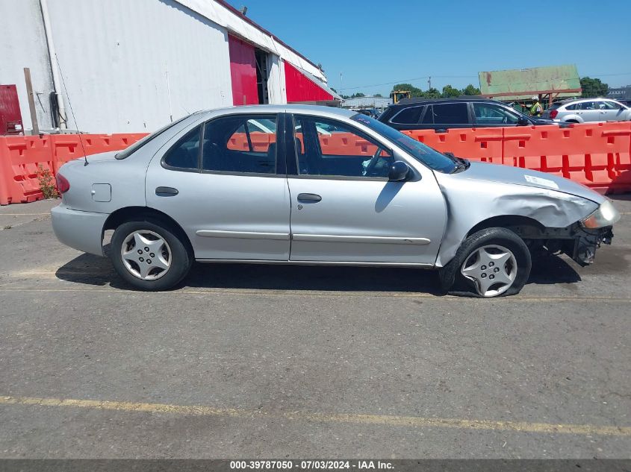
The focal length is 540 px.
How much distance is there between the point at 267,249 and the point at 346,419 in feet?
6.66

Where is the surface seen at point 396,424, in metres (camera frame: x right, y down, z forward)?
(0.46, 1.06, 3.03)

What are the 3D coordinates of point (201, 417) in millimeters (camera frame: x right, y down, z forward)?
(-660, 1052, 3117)

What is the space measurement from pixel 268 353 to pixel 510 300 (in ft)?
7.36

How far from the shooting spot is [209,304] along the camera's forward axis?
4.77 m

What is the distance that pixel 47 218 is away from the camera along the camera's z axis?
8609mm

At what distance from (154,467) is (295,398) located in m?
0.92

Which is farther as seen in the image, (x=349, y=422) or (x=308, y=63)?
(x=308, y=63)

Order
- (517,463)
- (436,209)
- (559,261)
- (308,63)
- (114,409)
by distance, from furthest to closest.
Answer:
(308,63) > (559,261) > (436,209) > (114,409) > (517,463)

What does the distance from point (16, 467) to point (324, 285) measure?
3.08 metres

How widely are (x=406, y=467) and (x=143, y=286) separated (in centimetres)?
316

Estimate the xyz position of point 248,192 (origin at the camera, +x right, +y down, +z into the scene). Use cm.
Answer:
(-58, -38, 467)

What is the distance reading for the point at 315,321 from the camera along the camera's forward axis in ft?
14.4

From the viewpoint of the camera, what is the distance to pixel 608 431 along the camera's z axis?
2.95m

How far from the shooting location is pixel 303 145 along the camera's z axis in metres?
4.79

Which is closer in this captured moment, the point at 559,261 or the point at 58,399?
the point at 58,399

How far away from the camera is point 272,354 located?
385cm

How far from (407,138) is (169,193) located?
2297 millimetres

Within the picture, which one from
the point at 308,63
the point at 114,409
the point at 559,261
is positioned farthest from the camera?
the point at 308,63

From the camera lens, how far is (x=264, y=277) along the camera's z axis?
5.50 metres

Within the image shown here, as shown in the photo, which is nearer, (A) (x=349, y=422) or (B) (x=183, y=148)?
(A) (x=349, y=422)

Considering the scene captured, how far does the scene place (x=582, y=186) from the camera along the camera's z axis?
4.98 metres

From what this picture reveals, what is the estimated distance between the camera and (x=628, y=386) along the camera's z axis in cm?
337
